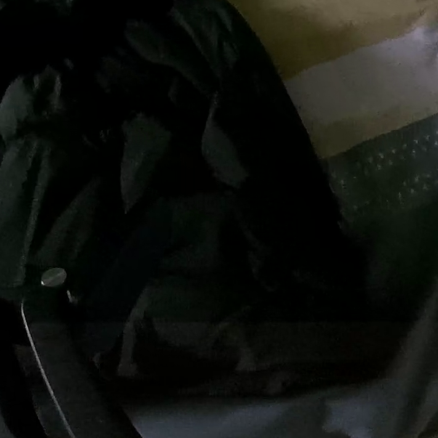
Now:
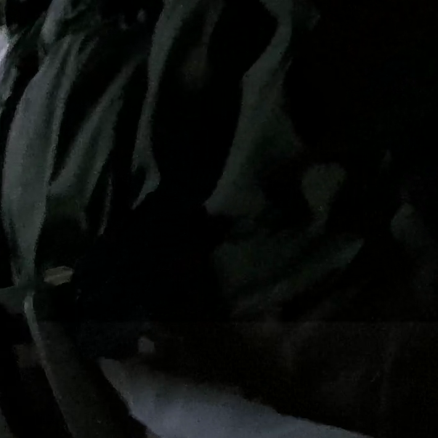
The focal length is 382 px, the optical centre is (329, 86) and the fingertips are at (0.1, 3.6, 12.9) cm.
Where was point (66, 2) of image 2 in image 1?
[28, 104]
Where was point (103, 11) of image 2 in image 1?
[68, 126]
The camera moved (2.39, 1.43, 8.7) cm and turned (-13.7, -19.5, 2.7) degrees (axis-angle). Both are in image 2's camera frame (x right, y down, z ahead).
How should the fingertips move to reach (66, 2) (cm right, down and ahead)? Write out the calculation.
Same point in image 1: (28, 104)
Lens distortion: too large to triangulate
Estimated depth ≈ 20.6 cm
Right of the camera ≈ -17.7 cm
Down from the camera ≈ -5.6 cm
Offset = (right, down, depth) − fingertips = (-17.7, -5.6, 20.6) − (0.1, 3.6, 12.9) = (-17.8, -9.2, 7.7) cm
Would the fingertips close on that exact spot? no
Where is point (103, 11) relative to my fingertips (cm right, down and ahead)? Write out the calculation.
Same point in image 1: (68, 126)
Lens distortion: too large to triangulate
Estimated depth ≈ 17.9 cm
Right of the camera ≈ -12.4 cm
Down from the camera ≈ -4.1 cm
Offset = (right, down, depth) − fingertips = (-12.4, -4.1, 17.9) − (0.1, 3.6, 12.9) = (-12.5, -7.7, 5.0) cm
Would the fingertips close on that exact spot? no
